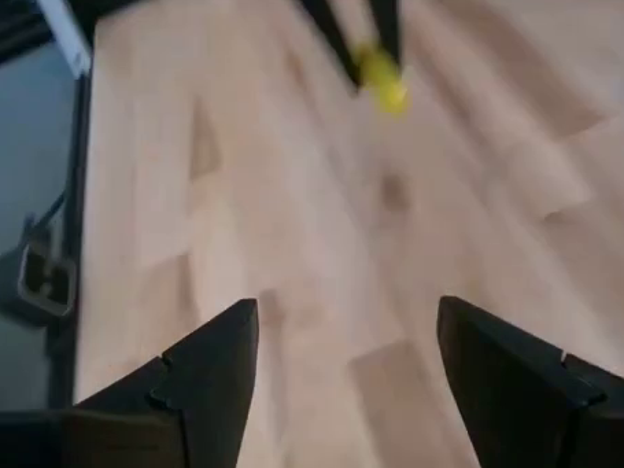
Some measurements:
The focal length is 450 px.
1. I'd like the distance from the camera to the spot at pixel <613, 83>. Measure in inches. A rough figure will do. Tell me briefly.
It's about 12 inches away.
2. How far is the spot at pixel <567, 77> from where the picture was taken in inches? A rough figure will do. Tell me briefly.
The depth is 13 inches.
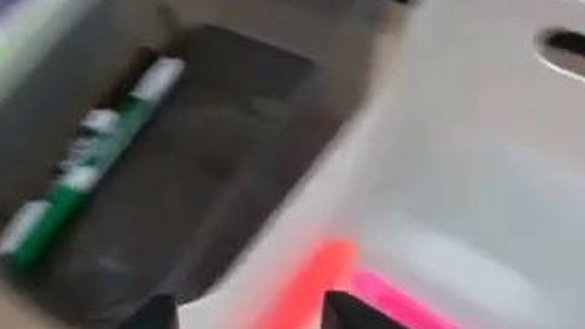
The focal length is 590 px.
3. I'd like the distance from the camera to the spot at pixel <342, 248>. Measure in inches. A rough figure will do. Tell me briefly.
It's about 10 inches away.
4. How far is the spot at pixel <473, 272> from where the picture was taken in inches? A rough figure will do. Tell me briefly.
The depth is 10 inches.
